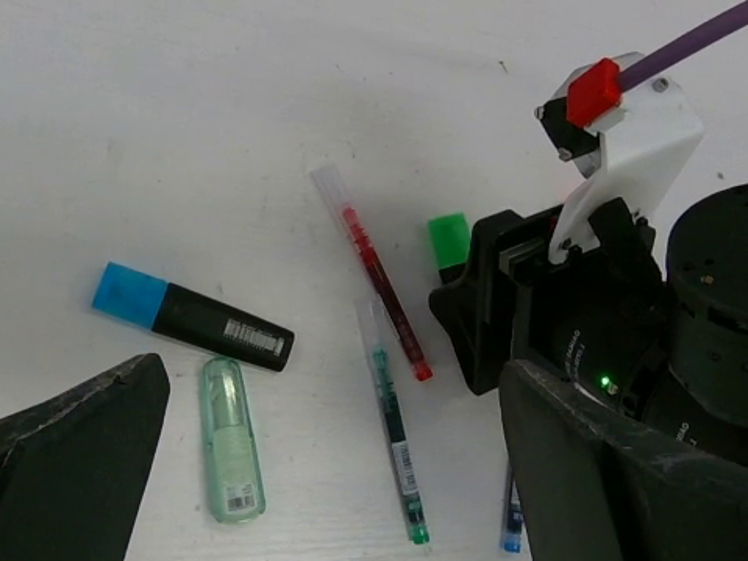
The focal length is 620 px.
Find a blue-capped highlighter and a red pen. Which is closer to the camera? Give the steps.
Blue-capped highlighter: at (178, 313), depth: about 31.7 cm
Red pen: at (327, 178), depth: about 37.4 cm
Compare the depths: 31.7 < 37.4
Closer to the camera: blue-capped highlighter
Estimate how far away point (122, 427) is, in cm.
12.5
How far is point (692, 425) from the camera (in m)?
0.22
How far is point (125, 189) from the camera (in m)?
0.34
